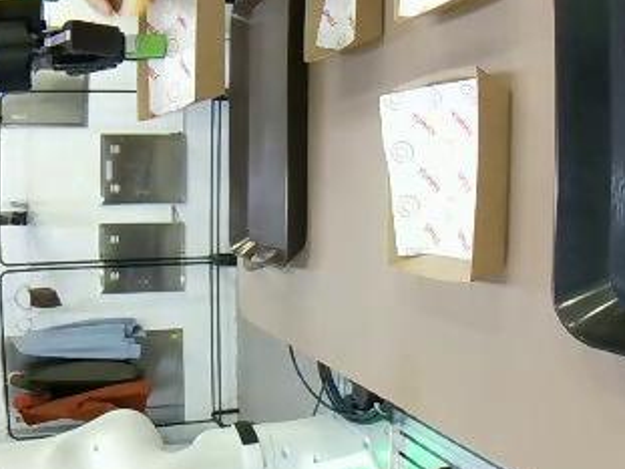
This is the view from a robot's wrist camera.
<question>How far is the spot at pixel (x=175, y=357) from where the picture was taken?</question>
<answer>The spot at pixel (x=175, y=357) sits about 4139 millimeters away.</answer>
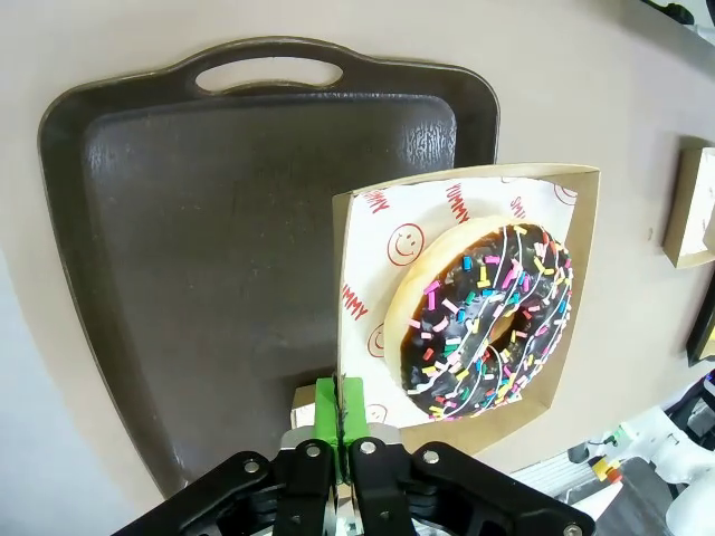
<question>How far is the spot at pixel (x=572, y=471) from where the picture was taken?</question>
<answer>The spot at pixel (x=572, y=471) sits about 889 millimeters away.</answer>
